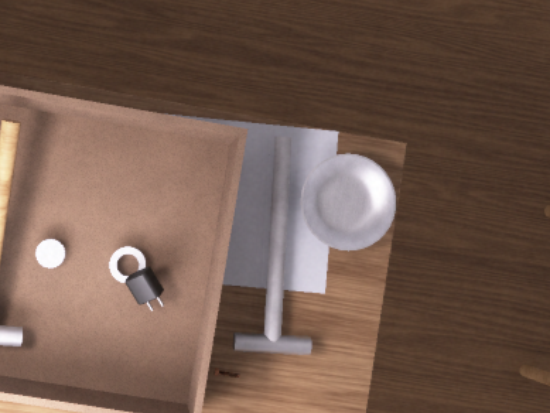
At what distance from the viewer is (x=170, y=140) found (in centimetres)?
125.7

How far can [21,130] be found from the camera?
4.016 ft

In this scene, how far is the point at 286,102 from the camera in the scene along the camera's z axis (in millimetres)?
2042

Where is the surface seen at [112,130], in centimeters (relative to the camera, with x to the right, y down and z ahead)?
(-23.5, -10.9, 124.4)

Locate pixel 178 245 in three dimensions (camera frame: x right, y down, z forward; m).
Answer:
(-0.139, 0.056, 1.254)

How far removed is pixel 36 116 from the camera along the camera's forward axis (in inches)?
48.34

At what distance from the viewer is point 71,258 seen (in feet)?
4.034

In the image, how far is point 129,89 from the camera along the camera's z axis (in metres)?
1.985

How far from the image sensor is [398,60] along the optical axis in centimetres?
208.8

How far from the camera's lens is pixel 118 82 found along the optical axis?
1.982 metres

